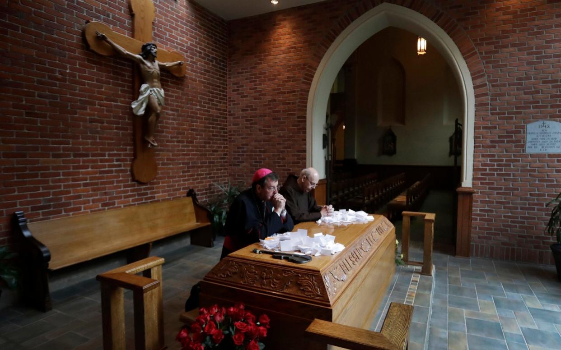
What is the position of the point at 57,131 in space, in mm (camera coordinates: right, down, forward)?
(-2607, -515, 3930)

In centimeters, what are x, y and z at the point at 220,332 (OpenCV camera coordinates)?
(-33, 87, 186)

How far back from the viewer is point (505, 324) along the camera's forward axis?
312 centimetres

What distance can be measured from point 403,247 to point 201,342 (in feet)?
11.3

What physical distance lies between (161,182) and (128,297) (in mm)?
2104

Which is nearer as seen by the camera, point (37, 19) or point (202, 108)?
point (37, 19)

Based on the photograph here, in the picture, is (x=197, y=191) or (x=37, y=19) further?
(x=197, y=191)

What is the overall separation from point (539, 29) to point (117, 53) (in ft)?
19.0

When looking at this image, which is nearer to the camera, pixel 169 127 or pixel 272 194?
pixel 272 194

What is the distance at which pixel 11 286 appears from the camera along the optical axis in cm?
315

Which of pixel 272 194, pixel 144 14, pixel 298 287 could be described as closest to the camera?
pixel 298 287

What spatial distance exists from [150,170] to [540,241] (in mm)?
5802

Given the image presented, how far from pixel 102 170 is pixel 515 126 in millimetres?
5797

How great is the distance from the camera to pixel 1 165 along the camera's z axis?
3438 mm

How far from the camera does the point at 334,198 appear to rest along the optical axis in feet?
22.9

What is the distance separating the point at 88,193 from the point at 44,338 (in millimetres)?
1876

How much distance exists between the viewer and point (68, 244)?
388cm

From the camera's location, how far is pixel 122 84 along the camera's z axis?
473 cm

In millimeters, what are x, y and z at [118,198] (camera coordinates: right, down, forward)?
(-2267, 332, 4703)

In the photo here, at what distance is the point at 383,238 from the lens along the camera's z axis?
3.47 meters

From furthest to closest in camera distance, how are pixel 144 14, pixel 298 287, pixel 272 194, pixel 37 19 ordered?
pixel 144 14 > pixel 37 19 > pixel 272 194 > pixel 298 287

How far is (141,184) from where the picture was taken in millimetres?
5051

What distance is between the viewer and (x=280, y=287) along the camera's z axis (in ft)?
6.94
